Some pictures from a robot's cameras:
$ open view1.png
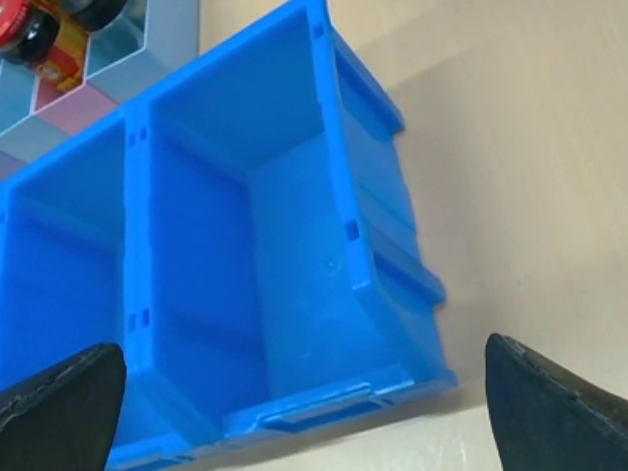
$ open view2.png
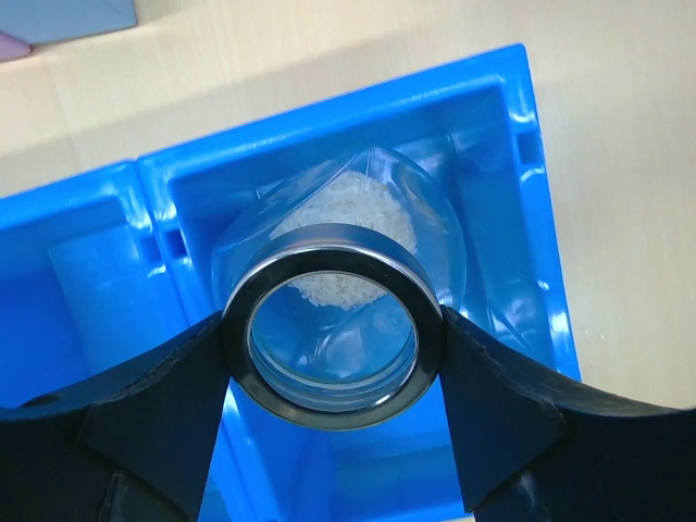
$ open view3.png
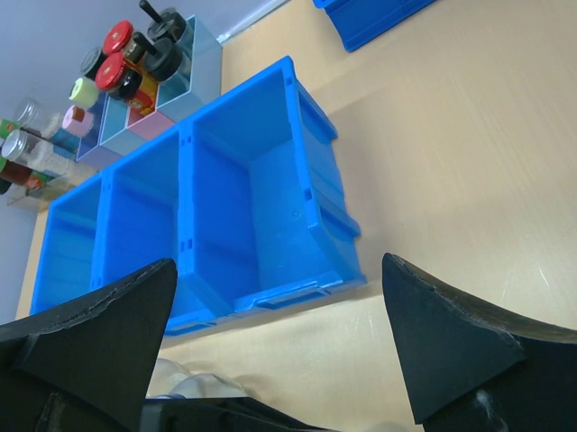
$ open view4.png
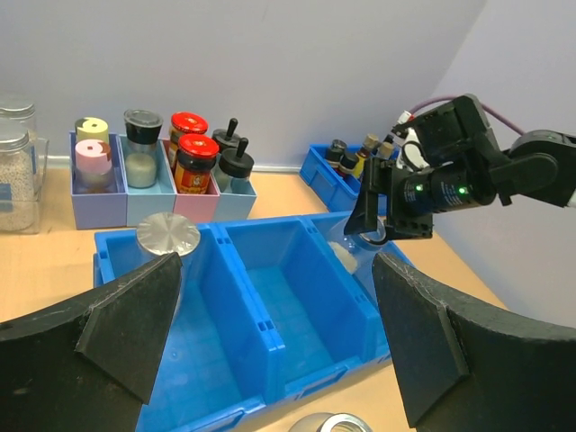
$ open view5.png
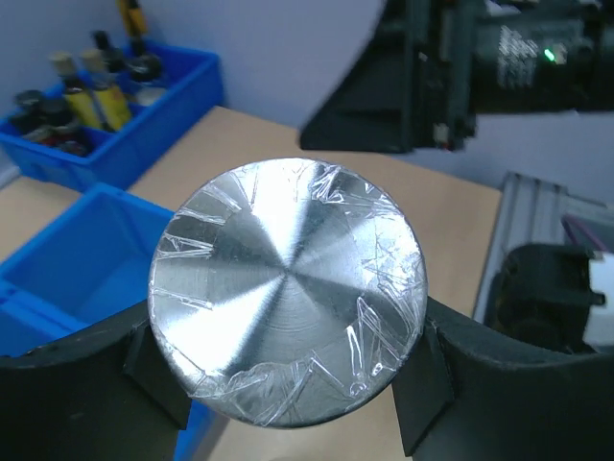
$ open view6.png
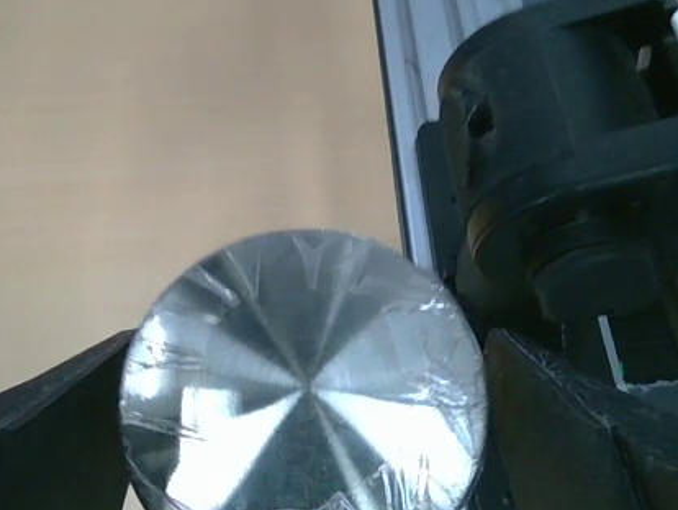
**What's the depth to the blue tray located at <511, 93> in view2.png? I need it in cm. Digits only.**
15.6

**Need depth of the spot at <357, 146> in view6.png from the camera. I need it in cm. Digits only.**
33.4

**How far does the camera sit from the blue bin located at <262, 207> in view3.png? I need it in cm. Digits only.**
46.9

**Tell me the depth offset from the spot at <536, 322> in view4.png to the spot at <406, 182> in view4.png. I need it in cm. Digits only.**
36.9

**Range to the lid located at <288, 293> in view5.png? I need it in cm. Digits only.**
8.8

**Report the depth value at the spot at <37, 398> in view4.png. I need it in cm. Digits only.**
6.7

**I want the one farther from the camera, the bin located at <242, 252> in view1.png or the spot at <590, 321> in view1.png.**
bin located at <242, 252> in view1.png

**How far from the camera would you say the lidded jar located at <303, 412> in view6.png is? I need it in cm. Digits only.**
10.4

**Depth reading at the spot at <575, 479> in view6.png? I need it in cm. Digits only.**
9.6

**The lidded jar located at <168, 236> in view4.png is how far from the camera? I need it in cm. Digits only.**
38.4

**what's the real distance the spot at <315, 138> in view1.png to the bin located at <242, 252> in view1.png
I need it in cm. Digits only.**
10.4

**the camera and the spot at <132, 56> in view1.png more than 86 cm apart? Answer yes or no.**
no

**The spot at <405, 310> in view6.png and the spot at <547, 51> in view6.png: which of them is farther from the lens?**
spot at <547, 51> in view6.png

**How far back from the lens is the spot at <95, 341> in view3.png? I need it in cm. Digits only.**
9.2

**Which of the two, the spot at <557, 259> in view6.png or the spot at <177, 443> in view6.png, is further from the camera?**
spot at <557, 259> in view6.png

